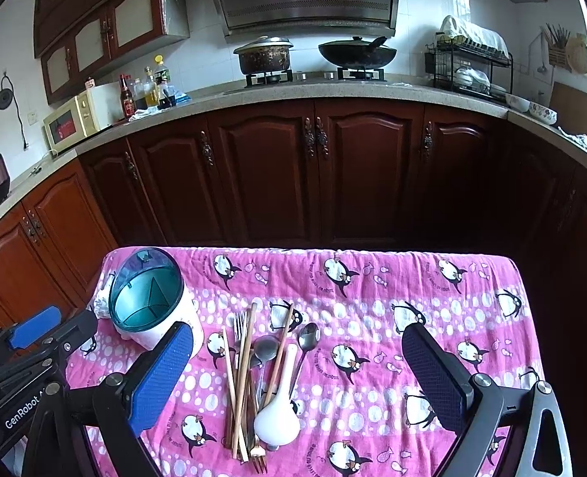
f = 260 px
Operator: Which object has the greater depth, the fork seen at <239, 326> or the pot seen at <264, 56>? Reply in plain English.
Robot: Of the pair the fork seen at <239, 326> and the pot seen at <264, 56>, the one farther out is the pot.
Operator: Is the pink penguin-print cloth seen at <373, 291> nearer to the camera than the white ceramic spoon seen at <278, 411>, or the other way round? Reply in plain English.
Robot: Of the white ceramic spoon seen at <278, 411> and the pink penguin-print cloth seen at <373, 291>, the shallower in depth is the white ceramic spoon.
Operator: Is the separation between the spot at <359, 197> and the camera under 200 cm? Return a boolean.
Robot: true
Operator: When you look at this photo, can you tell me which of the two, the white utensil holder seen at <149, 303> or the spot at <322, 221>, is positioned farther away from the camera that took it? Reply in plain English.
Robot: Of the white utensil holder seen at <149, 303> and the spot at <322, 221>, the one farther from the camera is the spot at <322, 221>.
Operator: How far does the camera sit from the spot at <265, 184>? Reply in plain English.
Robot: The z-distance from the camera to the spot at <265, 184> is 101.4 cm.
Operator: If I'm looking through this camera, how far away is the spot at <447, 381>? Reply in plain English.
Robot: Measured from the camera, the spot at <447, 381> is 6.5 cm away.
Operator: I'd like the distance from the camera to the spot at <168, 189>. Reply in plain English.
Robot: The spot at <168, 189> appears at a camera distance of 105.5 cm.
